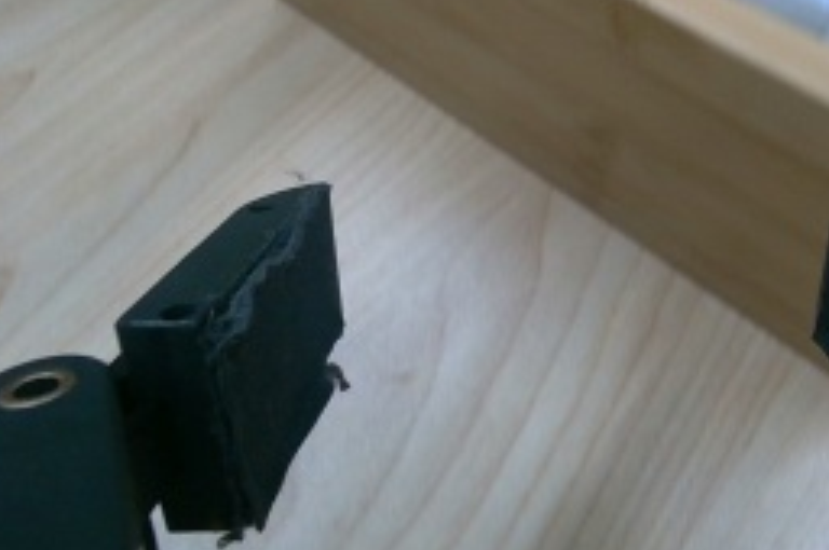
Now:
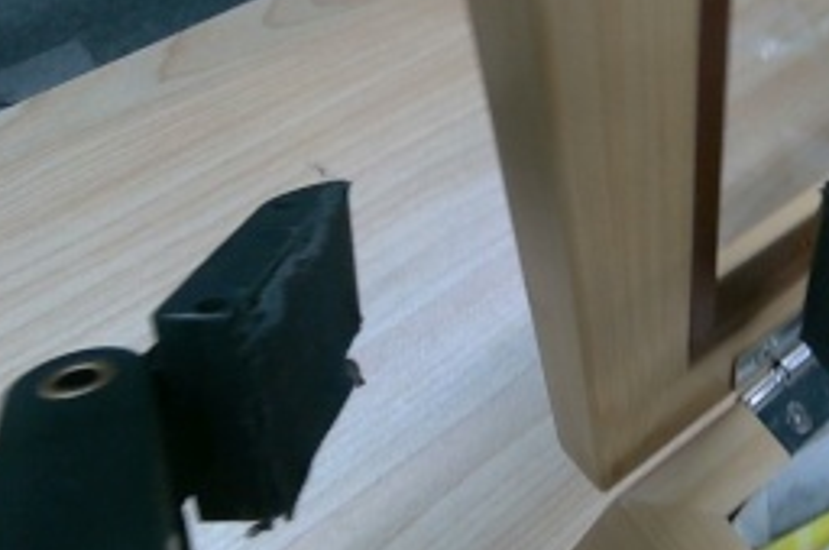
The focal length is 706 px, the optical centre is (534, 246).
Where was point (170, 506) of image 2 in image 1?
on the gripper
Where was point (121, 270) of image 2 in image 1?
out of view
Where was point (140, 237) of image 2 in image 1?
out of view
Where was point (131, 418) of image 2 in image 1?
on the gripper
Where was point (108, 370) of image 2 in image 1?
on the gripper
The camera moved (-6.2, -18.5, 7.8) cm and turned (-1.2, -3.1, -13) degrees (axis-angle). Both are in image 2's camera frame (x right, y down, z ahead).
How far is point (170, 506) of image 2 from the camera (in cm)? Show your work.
Same point in image 1: it moves with the camera, so can't triangulate
Depth by eye ≈ 5.7 cm
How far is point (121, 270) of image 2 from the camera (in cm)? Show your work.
Same point in image 1: out of view, so can't triangulate
Depth by eye ≈ 20.2 cm
